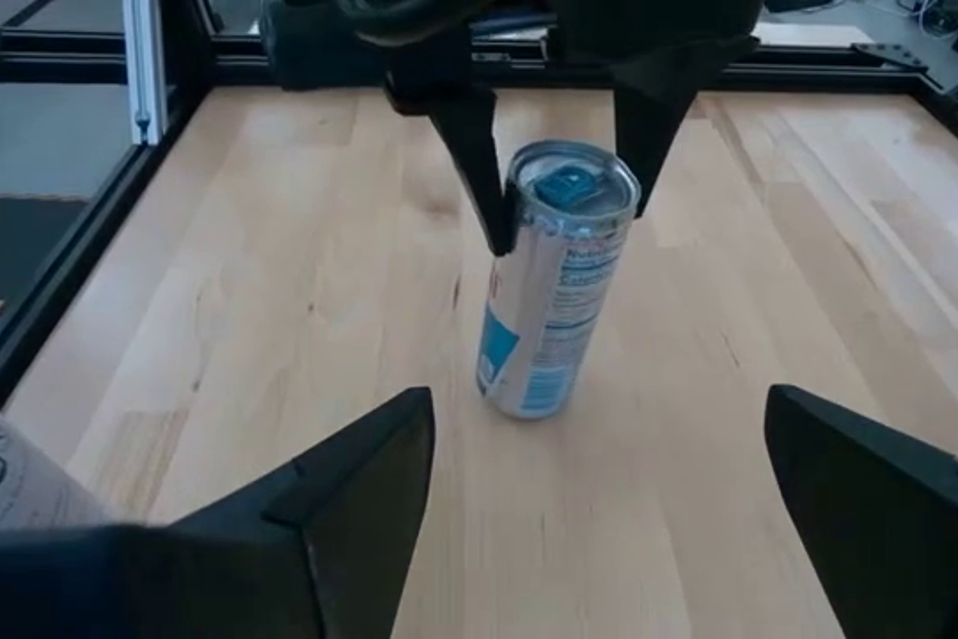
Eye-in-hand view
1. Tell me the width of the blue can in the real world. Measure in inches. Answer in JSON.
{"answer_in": 2.0}
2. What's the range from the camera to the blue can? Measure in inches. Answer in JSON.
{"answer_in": 9.2}
